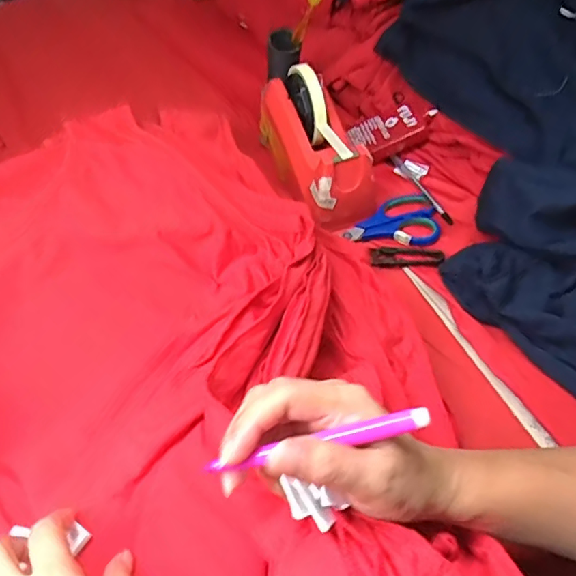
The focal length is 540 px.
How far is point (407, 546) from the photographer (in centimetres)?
26.6

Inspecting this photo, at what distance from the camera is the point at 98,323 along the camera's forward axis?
17.81 inches

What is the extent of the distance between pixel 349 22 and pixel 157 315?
1.535 ft

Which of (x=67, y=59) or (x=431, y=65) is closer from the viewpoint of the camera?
(x=431, y=65)

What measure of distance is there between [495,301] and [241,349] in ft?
0.839

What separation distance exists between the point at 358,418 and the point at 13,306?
32.6 cm

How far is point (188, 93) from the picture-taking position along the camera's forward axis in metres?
0.780

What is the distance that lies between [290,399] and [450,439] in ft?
0.684

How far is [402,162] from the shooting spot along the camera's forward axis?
0.672m

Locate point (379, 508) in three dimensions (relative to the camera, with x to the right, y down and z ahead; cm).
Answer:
(4.3, 10.5, 25.6)

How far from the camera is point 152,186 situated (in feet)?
1.608

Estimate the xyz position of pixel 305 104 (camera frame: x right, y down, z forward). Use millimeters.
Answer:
(19, -199, 584)

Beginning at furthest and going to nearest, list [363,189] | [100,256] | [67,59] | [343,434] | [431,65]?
[67,59] > [431,65] > [363,189] > [100,256] > [343,434]

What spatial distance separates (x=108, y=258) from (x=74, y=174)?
102mm

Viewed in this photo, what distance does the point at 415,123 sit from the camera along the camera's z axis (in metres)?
0.645

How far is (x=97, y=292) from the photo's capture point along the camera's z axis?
0.460 m

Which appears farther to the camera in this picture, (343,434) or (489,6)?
(489,6)

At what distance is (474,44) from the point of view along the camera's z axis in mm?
609

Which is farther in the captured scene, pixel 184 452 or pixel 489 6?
pixel 489 6

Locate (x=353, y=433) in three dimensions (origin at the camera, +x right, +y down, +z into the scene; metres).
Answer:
(0.031, 0.069, 0.254)

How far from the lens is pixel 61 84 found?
0.774 metres

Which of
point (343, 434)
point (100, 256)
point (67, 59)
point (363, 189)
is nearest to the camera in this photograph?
point (343, 434)

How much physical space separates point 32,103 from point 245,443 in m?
0.681
